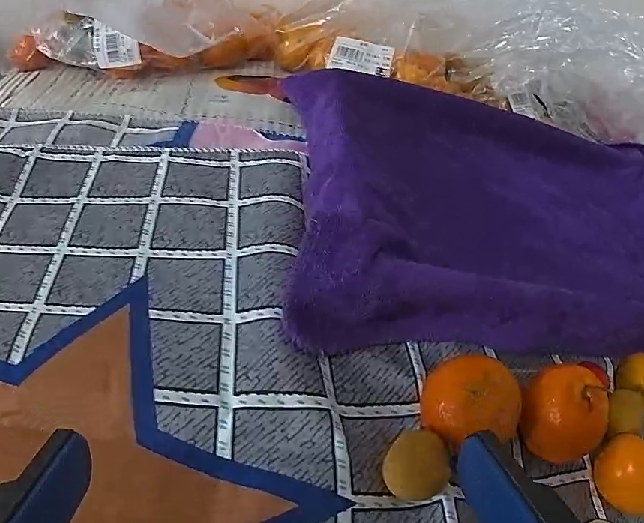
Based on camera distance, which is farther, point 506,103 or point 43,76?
point 506,103

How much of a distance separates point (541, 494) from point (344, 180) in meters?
0.168

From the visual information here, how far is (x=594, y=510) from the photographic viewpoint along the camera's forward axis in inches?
6.18

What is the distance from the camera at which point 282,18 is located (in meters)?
0.386

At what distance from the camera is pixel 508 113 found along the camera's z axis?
351 mm

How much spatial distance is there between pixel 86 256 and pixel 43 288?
1.08 inches

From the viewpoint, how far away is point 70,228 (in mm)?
209

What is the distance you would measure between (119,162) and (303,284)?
6.07 inches

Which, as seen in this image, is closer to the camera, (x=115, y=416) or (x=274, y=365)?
(x=115, y=416)

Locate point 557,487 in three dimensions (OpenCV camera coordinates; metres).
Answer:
(0.105, 0.094, 0.163)

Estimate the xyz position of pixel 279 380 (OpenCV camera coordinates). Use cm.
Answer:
(-1.6, 4.5, 17.1)

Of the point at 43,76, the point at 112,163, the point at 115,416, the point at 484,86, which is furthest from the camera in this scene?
the point at 484,86

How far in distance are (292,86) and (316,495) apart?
0.912ft

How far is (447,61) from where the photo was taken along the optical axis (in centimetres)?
41.0

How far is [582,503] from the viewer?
159 mm

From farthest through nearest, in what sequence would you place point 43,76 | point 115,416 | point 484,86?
point 484,86 → point 43,76 → point 115,416

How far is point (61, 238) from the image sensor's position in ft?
0.665

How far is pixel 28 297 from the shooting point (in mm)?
173

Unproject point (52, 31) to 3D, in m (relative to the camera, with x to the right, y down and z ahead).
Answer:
(-0.207, -0.192, 0.290)

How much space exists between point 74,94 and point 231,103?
0.411 ft

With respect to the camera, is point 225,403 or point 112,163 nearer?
point 225,403

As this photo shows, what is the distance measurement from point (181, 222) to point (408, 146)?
16.9 centimetres

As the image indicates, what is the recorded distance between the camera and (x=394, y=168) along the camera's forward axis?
28.0 cm
